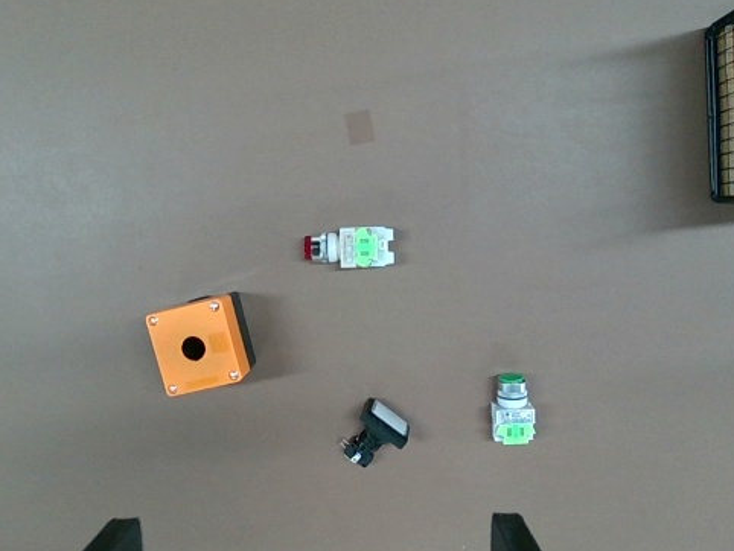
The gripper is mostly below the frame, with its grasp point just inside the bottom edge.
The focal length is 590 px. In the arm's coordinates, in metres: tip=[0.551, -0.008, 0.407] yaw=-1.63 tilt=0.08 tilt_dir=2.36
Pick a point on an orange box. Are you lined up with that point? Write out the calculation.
Orange box: pixel (197, 347)
Where the gripper would land: (371, 303)
Gap right in the image: about -0.155 m
Gap up in the image: about -0.030 m
Image right, in the arm's axes = (cos(yaw), sin(yaw)) = (cos(-1.63), sin(-1.63)) = (-0.059, -0.998)
Image up, in the arm's axes = (-sin(yaw), cos(yaw)) = (0.998, -0.059)
Move = gap right * image right + gap up * image up = -0.155 * (-0.059, -0.998) + (-0.030) * (0.998, -0.059) = (-0.021, 0.156) m
Goal = tip + move = (0.551, -0.008) + (-0.021, 0.156) = (0.530, 0.148) m
Distance to move = sqrt((-0.021)^2 + 0.156^2) = 0.157 m
Lined up (within 0.02 m)? 0.157 >= 0.02, so no
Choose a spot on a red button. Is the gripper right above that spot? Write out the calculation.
Red button: pixel (357, 247)
Where the gripper would land: (371, 303)
Gap right in the image: about -0.011 m
Gap up in the image: about 0.055 m
Image right, in the arm's axes = (cos(yaw), sin(yaw)) = (cos(-1.63), sin(-1.63)) = (-0.059, -0.998)
Image up, in the arm's axes = (-sin(yaw), cos(yaw)) = (0.998, -0.059)
Move = gap right * image right + gap up * image up = -0.011 * (-0.059, -0.998) + 0.055 * (0.998, -0.059) = (0.056, 0.008) m
Goal = tip + move = (0.551, -0.008) + (0.056, 0.008) = (0.607, 0.000) m
Distance to move = sqrt(0.056^2 + 0.008^2) = 0.057 m
Lined up (within 0.02 m)? 0.057 >= 0.02, so no
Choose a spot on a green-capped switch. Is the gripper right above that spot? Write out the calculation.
Green-capped switch: pixel (513, 411)
Where the gripper would land: (371, 303)
Gap right in the image: about 0.133 m
Gap up in the image: about -0.101 m
Image right, in the arm's axes = (cos(yaw), sin(yaw)) = (cos(-1.63), sin(-1.63)) = (-0.059, -0.998)
Image up, in the arm's axes = (-sin(yaw), cos(yaw)) = (0.998, -0.059)
Move = gap right * image right + gap up * image up = 0.133 * (-0.059, -0.998) + (-0.101) * (0.998, -0.059) = (-0.109, -0.127) m
Goal = tip + move = (0.551, -0.008) + (-0.109, -0.127) = (0.442, -0.135) m
Distance to move = sqrt((-0.109)^2 + (-0.127)^2) = 0.167 m
Lined up (within 0.02 m)? 0.167 >= 0.02, so no
